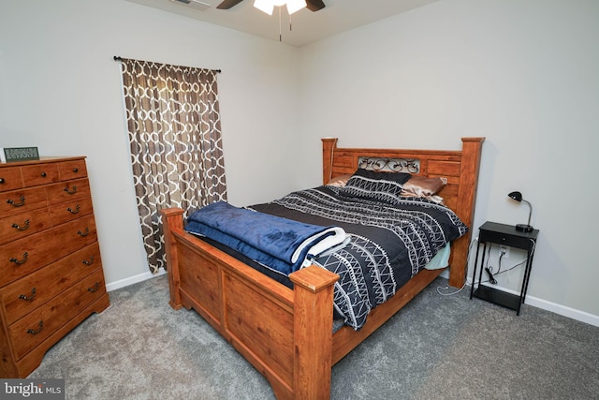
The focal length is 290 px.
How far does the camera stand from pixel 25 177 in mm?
1821

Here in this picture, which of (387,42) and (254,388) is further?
(387,42)

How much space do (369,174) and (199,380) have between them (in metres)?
2.40

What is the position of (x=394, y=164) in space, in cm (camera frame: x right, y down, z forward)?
(109, -41, 336)

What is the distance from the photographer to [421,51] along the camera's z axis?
9.63 feet

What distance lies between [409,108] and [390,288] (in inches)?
82.4

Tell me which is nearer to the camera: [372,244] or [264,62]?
[372,244]

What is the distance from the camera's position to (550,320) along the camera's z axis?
2340 mm

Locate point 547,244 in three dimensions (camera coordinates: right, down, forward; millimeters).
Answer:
(2070, 368, 2441)

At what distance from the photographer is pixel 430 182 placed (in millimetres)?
2801

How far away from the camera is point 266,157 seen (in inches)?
158

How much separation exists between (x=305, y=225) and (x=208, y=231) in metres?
0.75

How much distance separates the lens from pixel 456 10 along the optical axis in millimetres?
2654

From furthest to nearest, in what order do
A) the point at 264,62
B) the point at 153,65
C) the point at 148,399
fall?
1. the point at 264,62
2. the point at 153,65
3. the point at 148,399

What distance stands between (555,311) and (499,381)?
1.20m

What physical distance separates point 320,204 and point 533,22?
2.23 meters

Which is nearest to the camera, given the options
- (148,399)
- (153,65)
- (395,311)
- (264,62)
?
(148,399)

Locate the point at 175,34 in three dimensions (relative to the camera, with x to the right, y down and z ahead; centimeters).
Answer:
(-126, -168, 296)

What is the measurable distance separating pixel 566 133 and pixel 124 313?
3.84m

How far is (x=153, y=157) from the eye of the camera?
2.93 meters

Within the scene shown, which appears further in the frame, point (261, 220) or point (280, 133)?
point (280, 133)

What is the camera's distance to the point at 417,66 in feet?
9.80

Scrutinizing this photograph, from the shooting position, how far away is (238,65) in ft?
11.5
